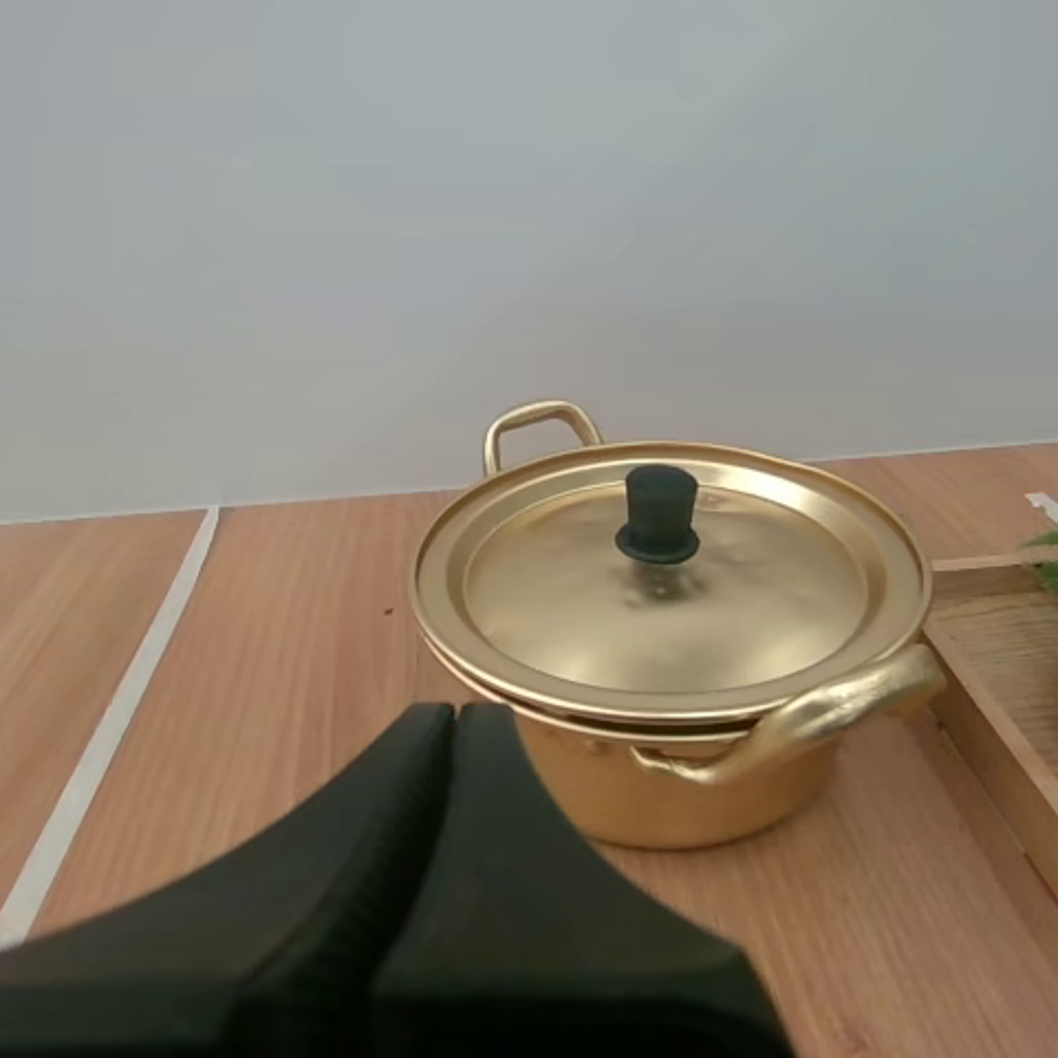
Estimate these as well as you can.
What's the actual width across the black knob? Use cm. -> Around 2.1 centimetres across.
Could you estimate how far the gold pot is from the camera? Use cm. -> 24.2 centimetres, roughly.
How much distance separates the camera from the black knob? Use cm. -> That's 27.3 centimetres.
